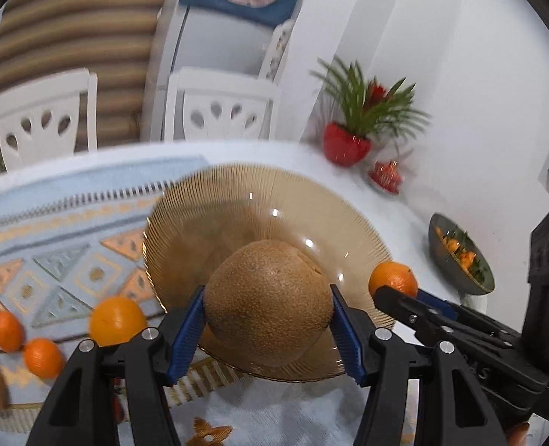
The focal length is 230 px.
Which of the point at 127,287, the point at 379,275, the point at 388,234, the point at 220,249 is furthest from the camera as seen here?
the point at 388,234

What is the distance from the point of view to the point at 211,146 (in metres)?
0.517

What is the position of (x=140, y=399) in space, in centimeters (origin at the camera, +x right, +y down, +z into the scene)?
(-3.4, 4.5, 3.9)

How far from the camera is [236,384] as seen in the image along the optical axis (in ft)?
0.558

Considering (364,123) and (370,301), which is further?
(364,123)

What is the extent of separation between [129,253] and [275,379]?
20.6cm

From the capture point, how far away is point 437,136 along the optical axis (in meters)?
0.543

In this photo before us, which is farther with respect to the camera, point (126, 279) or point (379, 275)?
point (126, 279)

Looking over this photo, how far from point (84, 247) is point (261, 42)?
1.154 m

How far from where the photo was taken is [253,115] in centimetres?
67.5

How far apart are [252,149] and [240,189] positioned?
301 mm

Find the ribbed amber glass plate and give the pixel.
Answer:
(228, 204)

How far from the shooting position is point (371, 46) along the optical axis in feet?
1.902

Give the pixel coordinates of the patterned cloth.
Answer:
[60, 246]

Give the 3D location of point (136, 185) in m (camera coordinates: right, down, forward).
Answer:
(-0.222, -0.062, 0.322)

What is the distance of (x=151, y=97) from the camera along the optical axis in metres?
0.901

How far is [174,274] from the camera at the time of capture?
20.9cm

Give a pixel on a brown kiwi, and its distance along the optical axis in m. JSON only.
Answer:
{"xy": [269, 299], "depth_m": 0.083}

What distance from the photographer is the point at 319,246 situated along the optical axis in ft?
1.044

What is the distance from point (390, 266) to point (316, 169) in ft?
1.585
